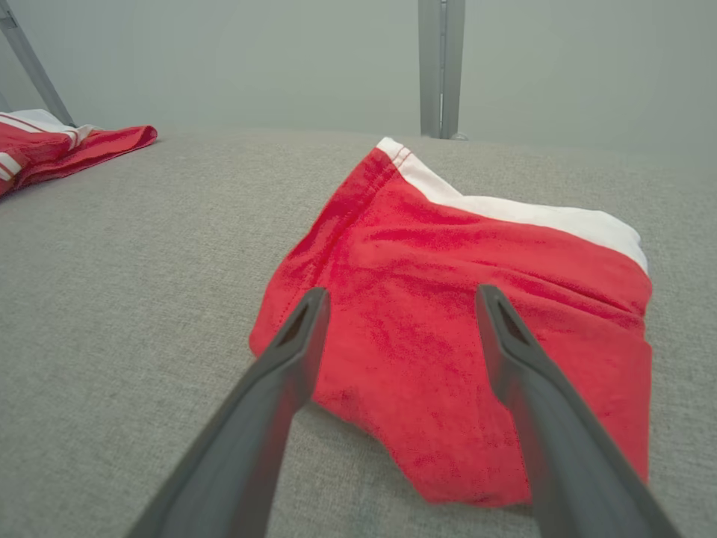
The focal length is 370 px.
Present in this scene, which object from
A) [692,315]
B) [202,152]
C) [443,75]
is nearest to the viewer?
[692,315]

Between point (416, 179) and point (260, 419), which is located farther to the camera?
point (416, 179)

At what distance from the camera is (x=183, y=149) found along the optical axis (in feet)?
1.362

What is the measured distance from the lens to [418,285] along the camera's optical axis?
0.518 feet

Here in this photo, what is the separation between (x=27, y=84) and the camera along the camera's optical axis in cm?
94.2

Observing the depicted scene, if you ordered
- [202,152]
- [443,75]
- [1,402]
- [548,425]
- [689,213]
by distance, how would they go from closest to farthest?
[548,425], [1,402], [689,213], [202,152], [443,75]

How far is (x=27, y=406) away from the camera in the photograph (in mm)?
197

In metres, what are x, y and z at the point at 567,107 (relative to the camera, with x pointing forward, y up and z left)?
(0.590, 0.275, -0.355)

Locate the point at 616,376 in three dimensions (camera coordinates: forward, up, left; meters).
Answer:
(0.126, -0.039, -0.094)

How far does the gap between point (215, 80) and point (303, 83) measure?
0.212m

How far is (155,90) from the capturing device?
0.875m

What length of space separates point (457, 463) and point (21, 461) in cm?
20.2

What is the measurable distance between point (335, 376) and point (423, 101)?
0.646 metres

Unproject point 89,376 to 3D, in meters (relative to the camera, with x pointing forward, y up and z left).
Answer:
(0.202, -0.057, 0.142)

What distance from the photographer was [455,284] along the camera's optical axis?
15.1 cm

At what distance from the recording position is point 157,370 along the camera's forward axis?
0.645 feet

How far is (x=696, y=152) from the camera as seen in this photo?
554 millimetres

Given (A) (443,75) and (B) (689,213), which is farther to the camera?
(A) (443,75)

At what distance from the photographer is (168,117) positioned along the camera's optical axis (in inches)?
35.80

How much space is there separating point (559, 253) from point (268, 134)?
0.369m

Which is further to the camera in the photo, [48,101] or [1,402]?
[48,101]

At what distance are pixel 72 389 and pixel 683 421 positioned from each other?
0.292 metres

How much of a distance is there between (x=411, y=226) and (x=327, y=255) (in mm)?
44
